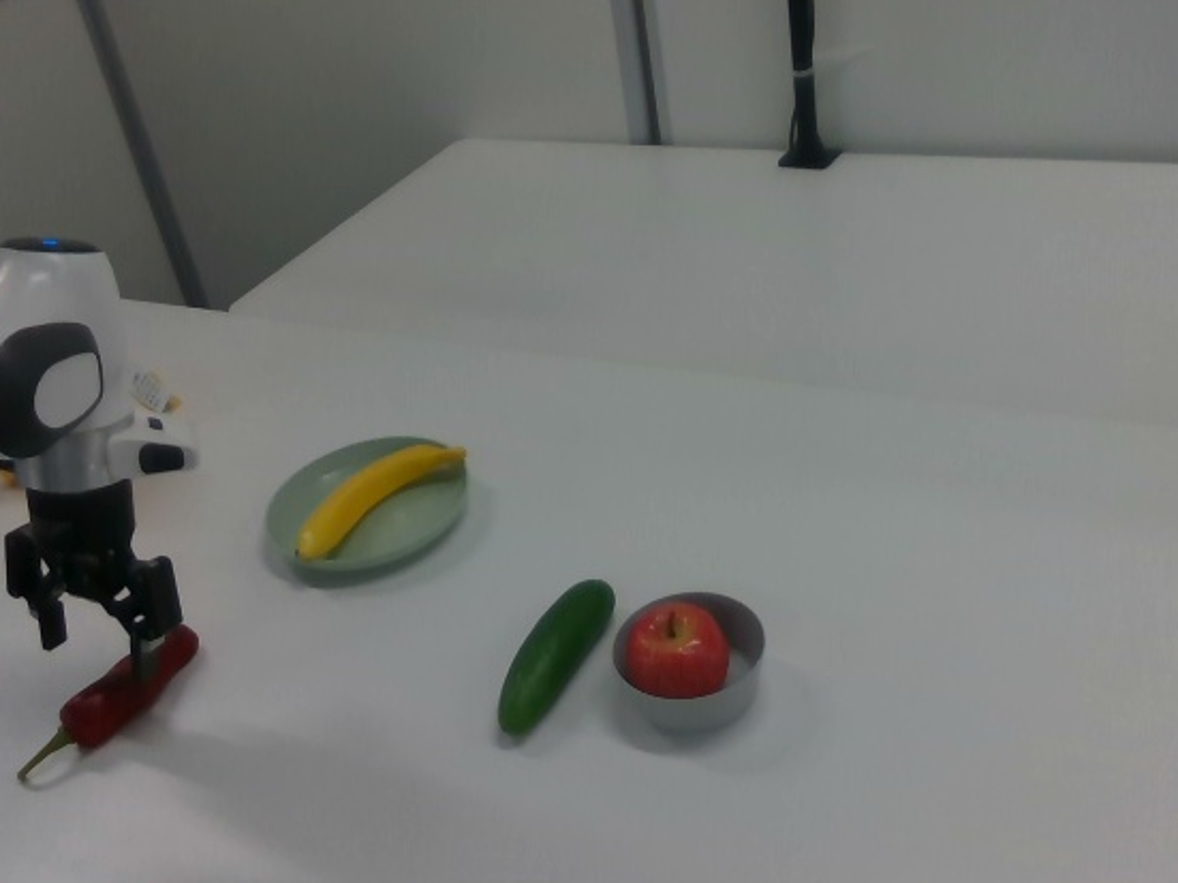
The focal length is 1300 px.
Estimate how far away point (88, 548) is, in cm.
98.3
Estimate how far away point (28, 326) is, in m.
0.860
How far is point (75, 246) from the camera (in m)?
0.917
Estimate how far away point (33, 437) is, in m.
0.859
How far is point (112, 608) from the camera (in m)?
1.008
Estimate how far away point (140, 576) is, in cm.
98.9
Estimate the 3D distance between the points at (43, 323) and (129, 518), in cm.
19.4
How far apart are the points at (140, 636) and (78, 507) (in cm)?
11.6
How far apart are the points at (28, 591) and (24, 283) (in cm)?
29.8
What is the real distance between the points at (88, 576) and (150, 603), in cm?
5.4
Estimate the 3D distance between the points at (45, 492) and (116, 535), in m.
0.060
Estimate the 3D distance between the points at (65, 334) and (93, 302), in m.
0.047
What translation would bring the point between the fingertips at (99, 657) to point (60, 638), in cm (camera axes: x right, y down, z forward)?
-3.8, -1.3, 1.6
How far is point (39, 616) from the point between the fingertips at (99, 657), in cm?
5.8
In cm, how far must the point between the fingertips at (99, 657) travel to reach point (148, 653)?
6.2
